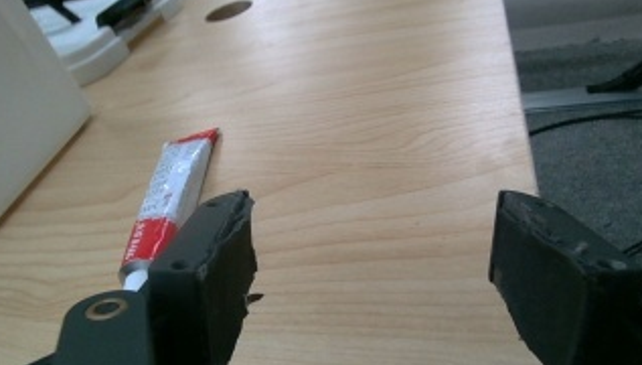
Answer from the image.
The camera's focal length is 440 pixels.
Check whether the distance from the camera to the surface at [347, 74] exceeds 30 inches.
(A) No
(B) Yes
A

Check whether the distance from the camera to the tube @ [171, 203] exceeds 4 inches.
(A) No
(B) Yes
B

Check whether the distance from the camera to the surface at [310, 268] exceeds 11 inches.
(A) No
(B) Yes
A

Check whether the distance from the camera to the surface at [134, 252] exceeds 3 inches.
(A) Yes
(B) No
A

